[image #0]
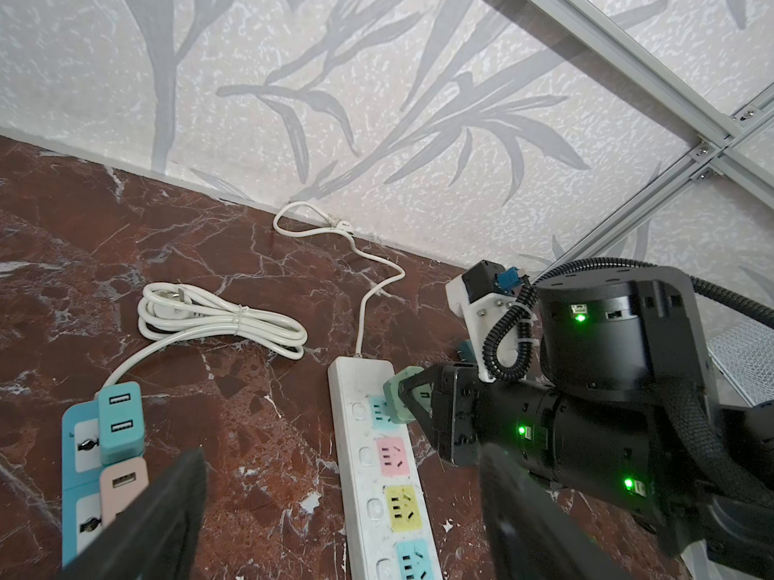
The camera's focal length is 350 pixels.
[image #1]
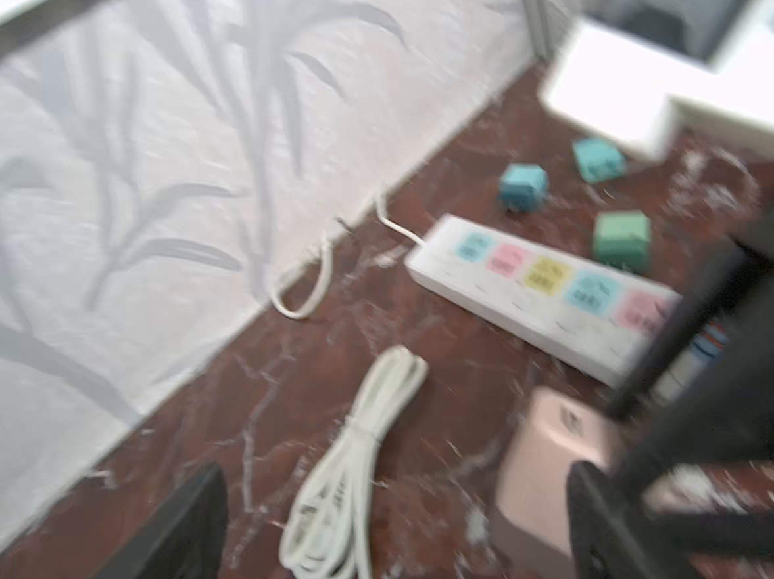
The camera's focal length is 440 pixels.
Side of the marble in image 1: left.
